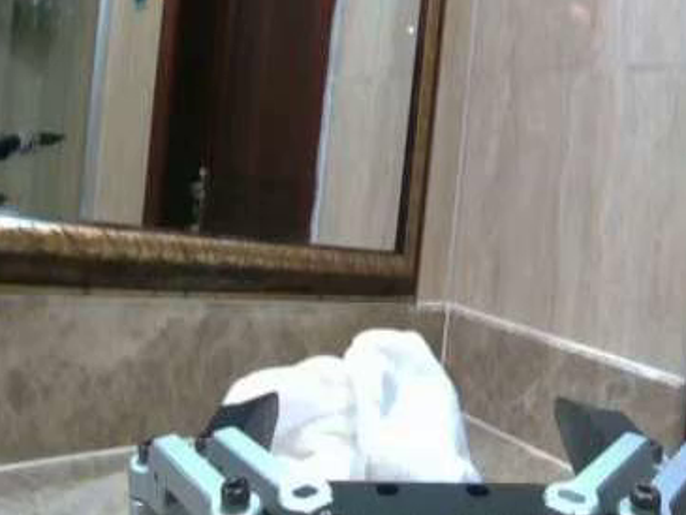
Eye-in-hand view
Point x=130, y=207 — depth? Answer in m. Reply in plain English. 1.85 m from the camera.
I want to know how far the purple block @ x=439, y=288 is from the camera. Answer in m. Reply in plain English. I can't answer that: there isn't a purple block in the photo.
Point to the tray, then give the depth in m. No tray in view, so I can't say.
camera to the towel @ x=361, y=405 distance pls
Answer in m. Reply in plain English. The camera is 0.55 m from the towel @ x=361, y=405.
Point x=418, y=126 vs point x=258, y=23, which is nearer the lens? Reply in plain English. Point x=418, y=126 is in front.
